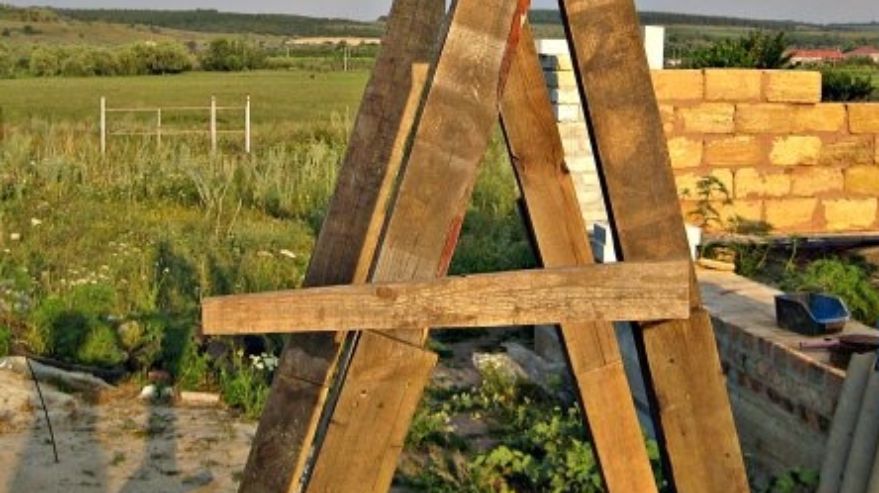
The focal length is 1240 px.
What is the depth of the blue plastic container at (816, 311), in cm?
583.6
